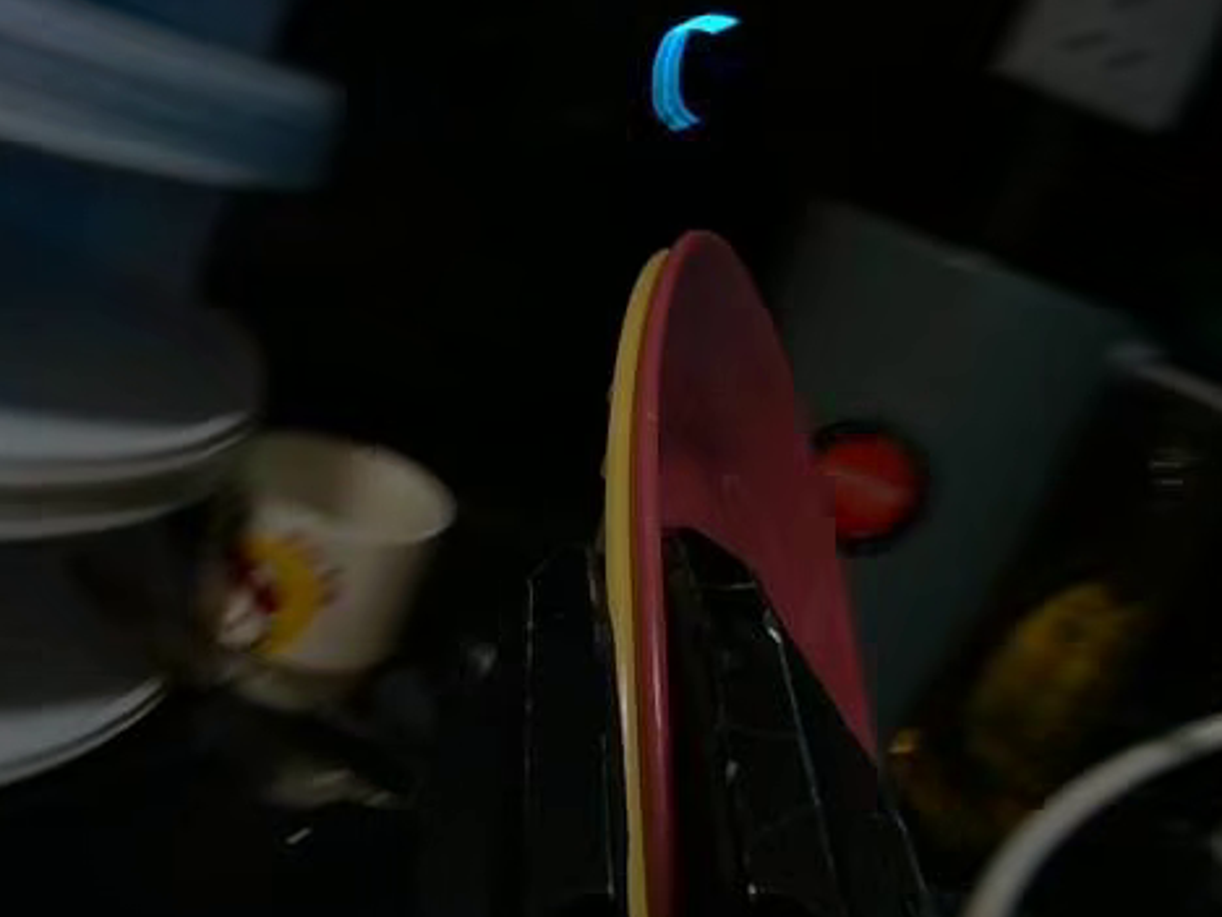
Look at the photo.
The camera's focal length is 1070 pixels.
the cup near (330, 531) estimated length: 107 millimetres
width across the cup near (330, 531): 69 millimetres
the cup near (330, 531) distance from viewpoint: 355 millimetres
